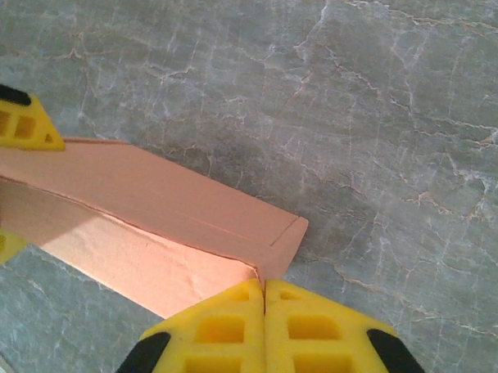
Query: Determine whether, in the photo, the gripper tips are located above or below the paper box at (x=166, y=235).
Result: below
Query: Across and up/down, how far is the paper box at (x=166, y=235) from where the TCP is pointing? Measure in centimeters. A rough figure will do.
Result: left by 4 / up by 0
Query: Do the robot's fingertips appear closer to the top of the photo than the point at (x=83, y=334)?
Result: yes
